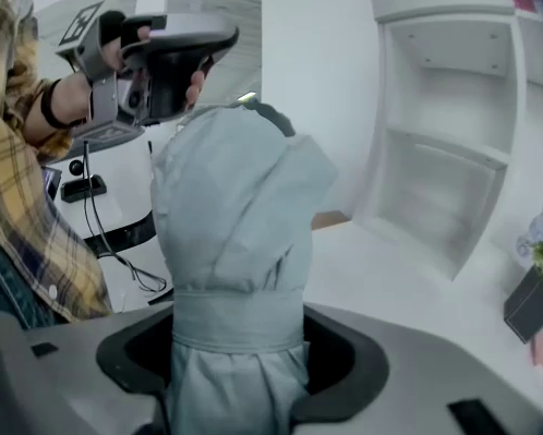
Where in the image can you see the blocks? I can't tell, because I don't see any blocks.
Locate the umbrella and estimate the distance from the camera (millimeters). (232, 219), 71 mm
